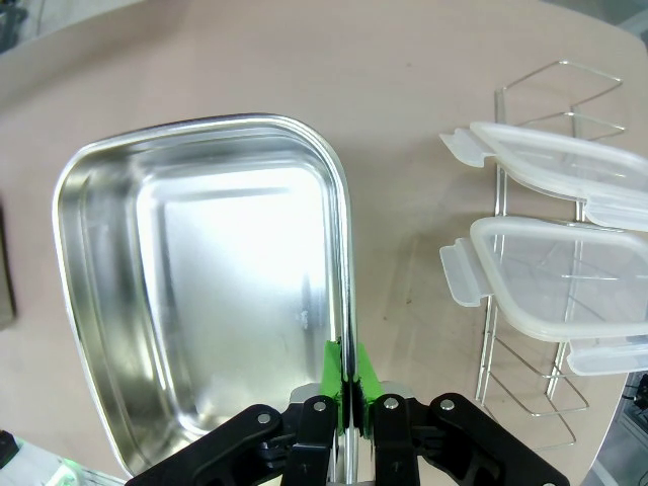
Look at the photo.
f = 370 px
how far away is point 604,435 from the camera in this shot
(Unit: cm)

Around 33.0 centimetres.

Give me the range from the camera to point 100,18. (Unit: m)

Around 0.293 metres.

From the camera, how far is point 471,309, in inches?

Around 12.4 inches.

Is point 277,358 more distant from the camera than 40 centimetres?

No.

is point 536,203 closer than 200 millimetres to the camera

No.

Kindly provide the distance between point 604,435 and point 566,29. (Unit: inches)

Around 19.0 inches.

